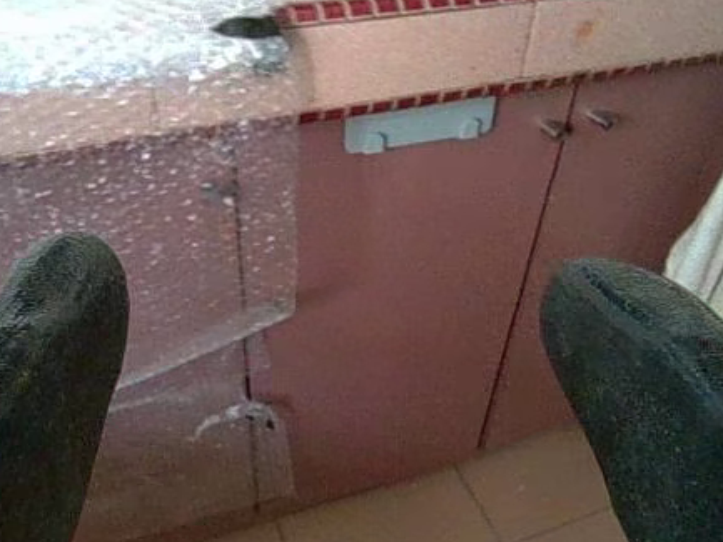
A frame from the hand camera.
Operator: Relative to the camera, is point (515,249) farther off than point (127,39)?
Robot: yes
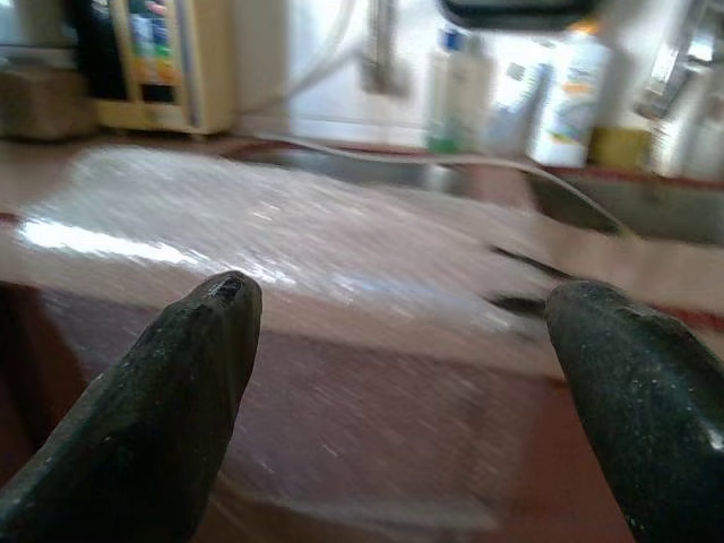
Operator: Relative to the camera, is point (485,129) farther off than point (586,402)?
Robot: yes
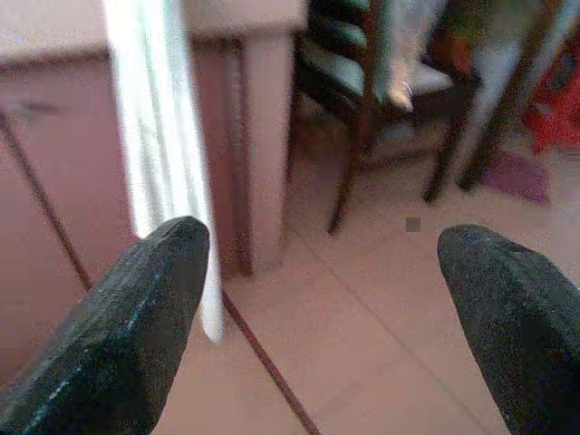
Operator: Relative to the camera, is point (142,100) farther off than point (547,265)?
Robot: yes
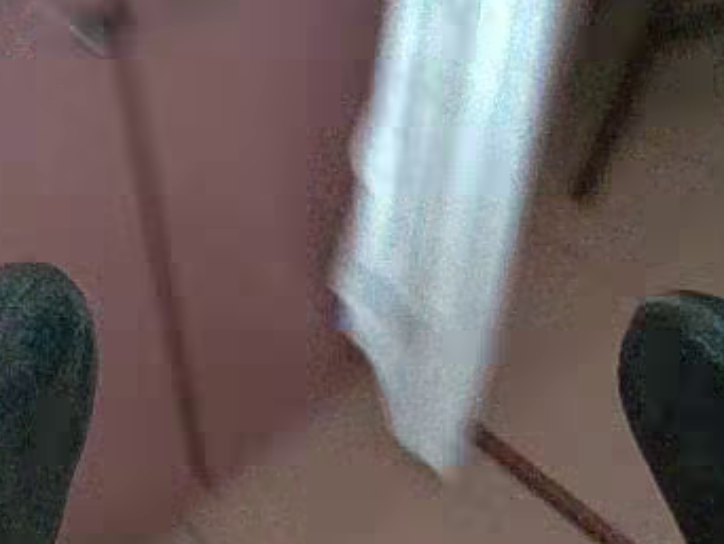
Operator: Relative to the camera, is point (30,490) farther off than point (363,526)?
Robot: no
